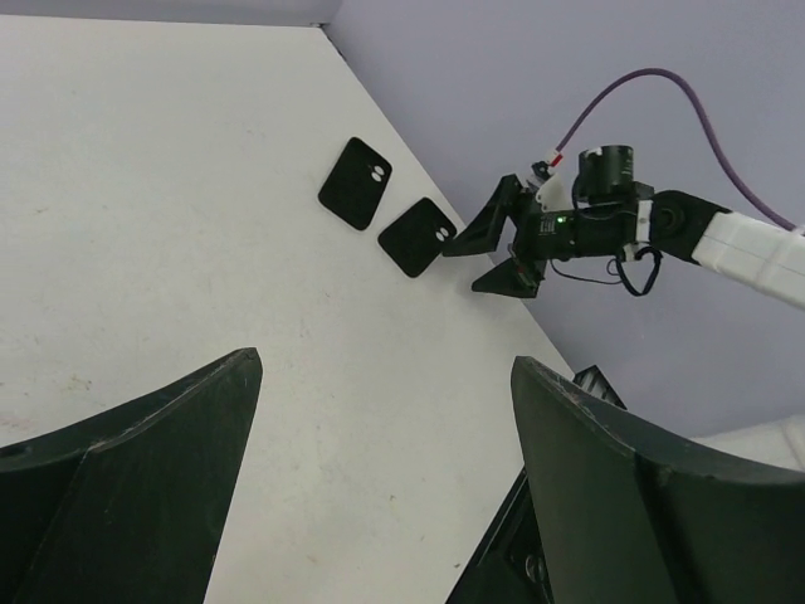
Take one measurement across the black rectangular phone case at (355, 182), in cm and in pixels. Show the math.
Real span ≈ 7.3 cm
Endpoints: (333, 170), (380, 197)
Apparent span = √((380 − 333)² + (197 − 170)²) = 54 px
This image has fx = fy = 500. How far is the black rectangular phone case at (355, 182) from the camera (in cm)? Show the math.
Distance = focal length × real span / apparent span = 500 × 7.3 / 54 = 67.6 cm
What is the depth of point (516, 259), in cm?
58.0
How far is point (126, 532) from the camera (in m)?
0.08
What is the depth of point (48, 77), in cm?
45.7
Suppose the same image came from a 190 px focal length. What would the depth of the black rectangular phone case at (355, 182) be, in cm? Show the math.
Distance = focal length × real span / apparent span = 190 × 7.3 / 54 = 25.7 cm
